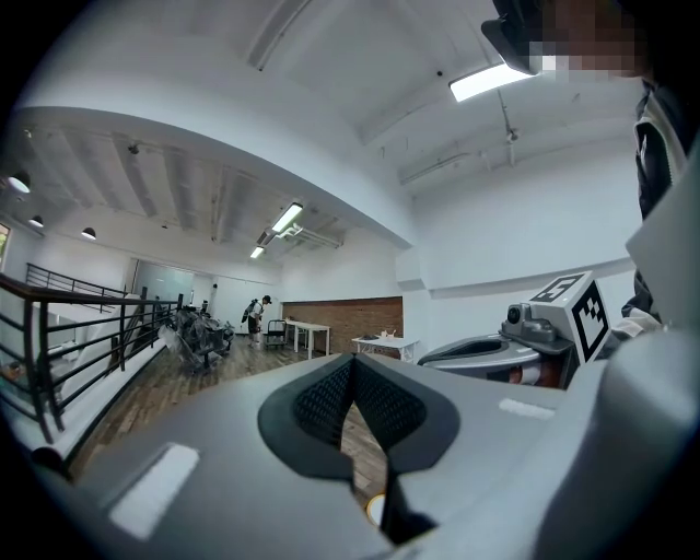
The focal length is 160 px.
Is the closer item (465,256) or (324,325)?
(465,256)

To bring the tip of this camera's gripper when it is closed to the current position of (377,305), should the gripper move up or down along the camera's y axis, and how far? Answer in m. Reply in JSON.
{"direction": "down", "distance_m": 0.533}

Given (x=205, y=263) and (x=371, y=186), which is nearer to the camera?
(x=371, y=186)

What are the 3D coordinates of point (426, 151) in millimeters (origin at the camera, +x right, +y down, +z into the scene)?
(1064, -1768, 1913)

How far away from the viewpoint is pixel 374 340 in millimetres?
2229

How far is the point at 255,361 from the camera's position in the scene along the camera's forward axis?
2864 mm

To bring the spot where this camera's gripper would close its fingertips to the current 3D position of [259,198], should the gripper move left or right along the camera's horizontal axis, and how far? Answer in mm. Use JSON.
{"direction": "left", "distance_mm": 1958}

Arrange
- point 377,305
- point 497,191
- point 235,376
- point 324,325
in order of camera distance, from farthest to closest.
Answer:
point 324,325, point 377,305, point 235,376, point 497,191

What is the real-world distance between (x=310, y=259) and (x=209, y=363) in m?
3.693

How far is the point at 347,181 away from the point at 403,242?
1150 mm

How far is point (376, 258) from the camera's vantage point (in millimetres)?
3180

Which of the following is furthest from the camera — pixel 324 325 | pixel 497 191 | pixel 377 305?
pixel 324 325

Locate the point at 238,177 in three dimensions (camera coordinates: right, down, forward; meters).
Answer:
(-2.072, -1.793, 2.426)

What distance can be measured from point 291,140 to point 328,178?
1.537 ft

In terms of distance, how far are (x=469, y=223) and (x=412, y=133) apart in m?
1.431

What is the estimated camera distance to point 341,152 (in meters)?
1.536

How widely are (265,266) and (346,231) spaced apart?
3.486 metres

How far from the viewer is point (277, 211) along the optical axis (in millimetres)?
3530

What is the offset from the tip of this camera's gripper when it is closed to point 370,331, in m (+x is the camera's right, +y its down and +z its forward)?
(0.356, 1.063, 2.990)

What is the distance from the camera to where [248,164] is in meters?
0.957

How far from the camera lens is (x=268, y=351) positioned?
3724 mm

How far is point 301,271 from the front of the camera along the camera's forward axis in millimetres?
5200

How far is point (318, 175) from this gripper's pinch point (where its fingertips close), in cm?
150.6

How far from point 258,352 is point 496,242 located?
16.491 ft

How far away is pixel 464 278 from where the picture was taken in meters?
1.923

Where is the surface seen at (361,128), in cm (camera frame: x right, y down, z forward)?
(13.0, -192.5, 173.9)
